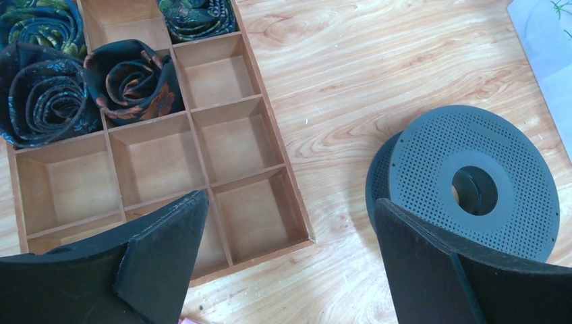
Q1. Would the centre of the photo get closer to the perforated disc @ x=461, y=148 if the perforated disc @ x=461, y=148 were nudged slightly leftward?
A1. Yes.

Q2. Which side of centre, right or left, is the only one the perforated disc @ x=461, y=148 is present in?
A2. Right.

